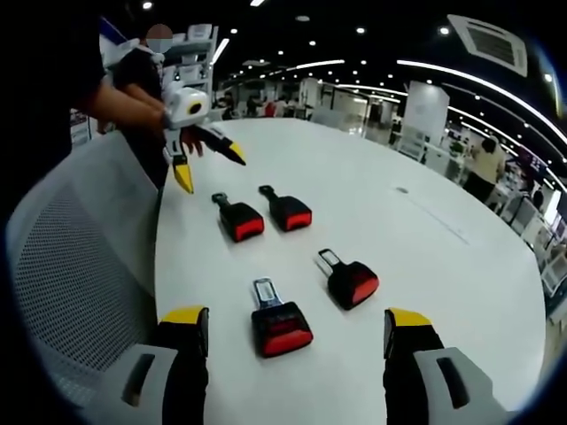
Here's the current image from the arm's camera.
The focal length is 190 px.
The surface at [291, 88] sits 5337 millimetres from the camera.
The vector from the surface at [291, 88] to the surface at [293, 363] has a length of 6986 millimetres.
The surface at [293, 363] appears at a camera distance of 142 millimetres.
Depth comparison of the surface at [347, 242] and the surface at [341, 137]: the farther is the surface at [341, 137].
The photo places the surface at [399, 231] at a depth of 326 millimetres.
